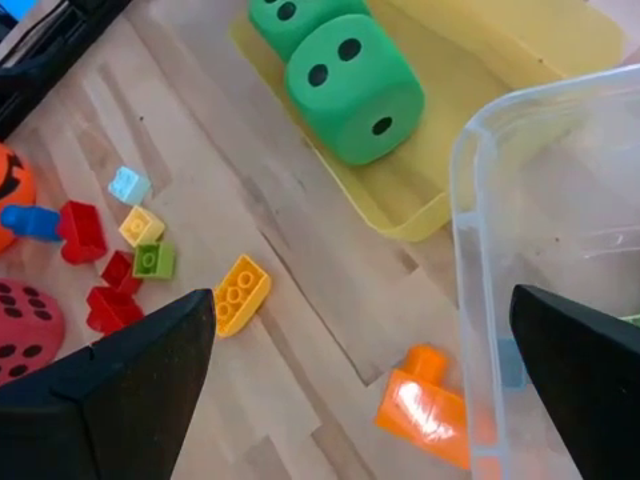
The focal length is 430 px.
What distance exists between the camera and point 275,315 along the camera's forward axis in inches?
14.32

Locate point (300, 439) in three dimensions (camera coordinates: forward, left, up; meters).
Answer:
(0.328, 0.014, -0.150)

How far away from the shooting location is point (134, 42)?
1.791ft

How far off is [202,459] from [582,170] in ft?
1.198

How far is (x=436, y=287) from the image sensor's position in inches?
12.34

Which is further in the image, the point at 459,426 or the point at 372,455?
the point at 372,455

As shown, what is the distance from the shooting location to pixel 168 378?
0.267 ft

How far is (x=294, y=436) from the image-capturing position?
33.1 centimetres

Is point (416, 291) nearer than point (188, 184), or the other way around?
point (416, 291)

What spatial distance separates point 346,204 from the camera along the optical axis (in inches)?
14.21

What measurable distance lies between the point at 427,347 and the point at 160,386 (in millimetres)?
236

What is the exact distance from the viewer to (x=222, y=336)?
35.8 centimetres

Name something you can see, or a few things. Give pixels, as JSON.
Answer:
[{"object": "clear bin", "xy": [615, 227]}]

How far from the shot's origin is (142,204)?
1.521ft

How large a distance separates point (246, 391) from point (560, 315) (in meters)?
0.312

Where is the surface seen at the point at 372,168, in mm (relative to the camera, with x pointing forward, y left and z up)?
(358, -44, 59)

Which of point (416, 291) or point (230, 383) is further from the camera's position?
point (230, 383)

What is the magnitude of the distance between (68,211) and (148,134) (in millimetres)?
118
